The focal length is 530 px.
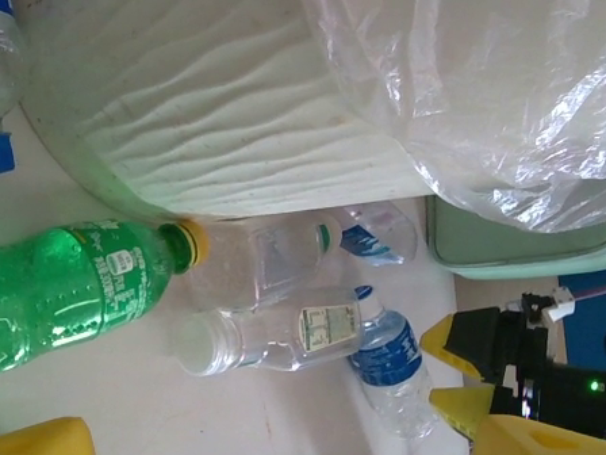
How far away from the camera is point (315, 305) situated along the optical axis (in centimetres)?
39.3

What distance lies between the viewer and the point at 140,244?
273 millimetres

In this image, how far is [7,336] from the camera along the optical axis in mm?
216

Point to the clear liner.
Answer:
(490, 45)

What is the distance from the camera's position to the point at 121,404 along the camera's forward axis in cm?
31.3

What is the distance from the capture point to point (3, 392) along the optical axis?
0.26m

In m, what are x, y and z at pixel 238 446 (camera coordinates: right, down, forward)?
(-0.048, 0.163, 0.388)

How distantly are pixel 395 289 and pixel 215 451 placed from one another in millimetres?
320

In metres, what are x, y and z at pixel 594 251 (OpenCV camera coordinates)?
(0.319, 0.026, 0.597)

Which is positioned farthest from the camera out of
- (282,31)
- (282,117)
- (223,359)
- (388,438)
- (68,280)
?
(388,438)

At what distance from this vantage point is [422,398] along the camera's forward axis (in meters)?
0.56

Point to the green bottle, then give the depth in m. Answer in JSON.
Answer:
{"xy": [43, 293], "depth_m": 0.229}

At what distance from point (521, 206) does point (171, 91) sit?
0.495ft

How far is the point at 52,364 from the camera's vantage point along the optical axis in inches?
11.11

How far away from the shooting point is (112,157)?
0.910ft

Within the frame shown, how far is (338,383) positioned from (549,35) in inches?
16.50

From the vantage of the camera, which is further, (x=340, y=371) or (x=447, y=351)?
(x=340, y=371)

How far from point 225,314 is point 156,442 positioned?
0.09m

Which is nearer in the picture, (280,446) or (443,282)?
(280,446)
